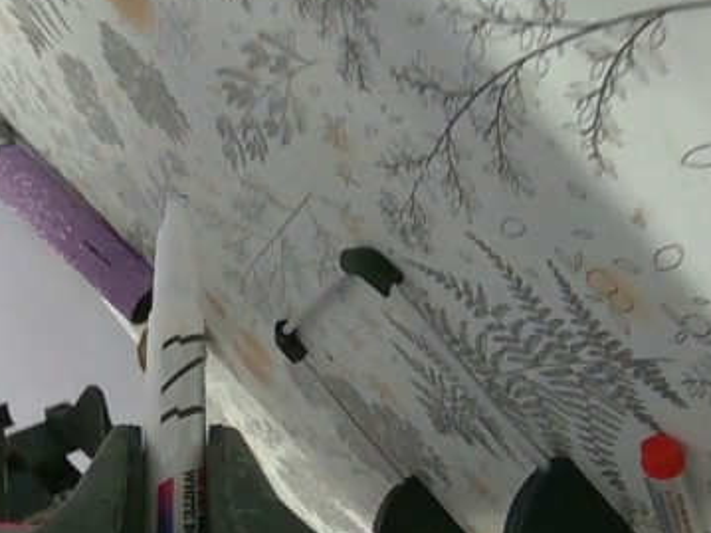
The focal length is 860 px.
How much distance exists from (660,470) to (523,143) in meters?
0.097

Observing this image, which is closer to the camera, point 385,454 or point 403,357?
point 403,357

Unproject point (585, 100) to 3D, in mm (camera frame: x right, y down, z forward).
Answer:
(45, -33, 189)

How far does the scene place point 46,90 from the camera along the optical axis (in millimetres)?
501

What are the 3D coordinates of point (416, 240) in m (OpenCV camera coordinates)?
(0.018, -0.008, 0.281)

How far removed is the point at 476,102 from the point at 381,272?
0.099 metres

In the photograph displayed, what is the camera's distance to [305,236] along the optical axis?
13.58 inches

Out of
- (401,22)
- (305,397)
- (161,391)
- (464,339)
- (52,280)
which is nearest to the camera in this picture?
(161,391)

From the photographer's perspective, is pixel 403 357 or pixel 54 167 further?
pixel 54 167

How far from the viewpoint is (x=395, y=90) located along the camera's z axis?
0.775 ft

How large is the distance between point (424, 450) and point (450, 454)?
2.1 cm

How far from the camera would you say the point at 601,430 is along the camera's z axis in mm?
271

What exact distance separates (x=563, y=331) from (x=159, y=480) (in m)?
0.166

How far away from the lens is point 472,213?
24.8 centimetres

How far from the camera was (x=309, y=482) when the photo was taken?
0.655 m

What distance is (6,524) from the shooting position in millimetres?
563

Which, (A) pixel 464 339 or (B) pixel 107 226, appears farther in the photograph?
(B) pixel 107 226

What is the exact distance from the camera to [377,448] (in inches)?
18.14

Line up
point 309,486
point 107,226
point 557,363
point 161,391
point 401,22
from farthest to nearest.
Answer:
point 309,486, point 107,226, point 557,363, point 401,22, point 161,391

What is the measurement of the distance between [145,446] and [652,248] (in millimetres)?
129

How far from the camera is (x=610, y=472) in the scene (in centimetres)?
28.4

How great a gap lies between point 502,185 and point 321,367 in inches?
9.06

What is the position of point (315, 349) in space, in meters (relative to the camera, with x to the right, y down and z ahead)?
(-0.021, 0.042, 0.429)
